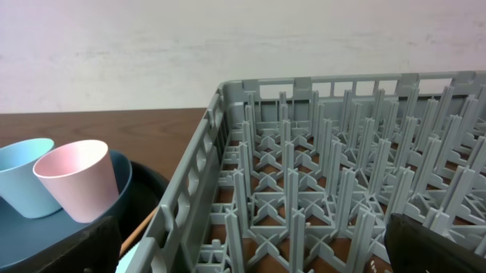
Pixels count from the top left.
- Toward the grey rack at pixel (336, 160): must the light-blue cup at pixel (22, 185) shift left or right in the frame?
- Right.
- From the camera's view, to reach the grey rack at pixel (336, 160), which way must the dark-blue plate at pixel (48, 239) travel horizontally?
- Right.
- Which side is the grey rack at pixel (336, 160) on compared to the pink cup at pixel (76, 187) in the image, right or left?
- Right.
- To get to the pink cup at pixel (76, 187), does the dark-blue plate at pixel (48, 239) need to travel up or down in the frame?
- Up.
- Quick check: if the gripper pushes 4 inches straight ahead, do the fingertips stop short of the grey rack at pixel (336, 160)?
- Yes.
